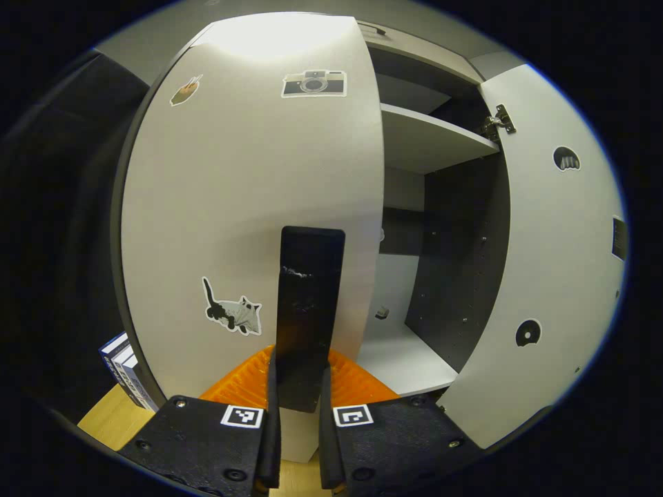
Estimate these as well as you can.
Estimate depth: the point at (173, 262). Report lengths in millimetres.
120 mm.
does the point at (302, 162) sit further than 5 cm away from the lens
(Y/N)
Y.
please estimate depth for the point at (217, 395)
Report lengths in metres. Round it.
0.07 m.
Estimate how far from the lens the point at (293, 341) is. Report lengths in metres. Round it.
0.10 m.
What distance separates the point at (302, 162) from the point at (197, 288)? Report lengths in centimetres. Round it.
11 cm.
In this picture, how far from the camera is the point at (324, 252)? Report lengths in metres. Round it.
0.09 m.
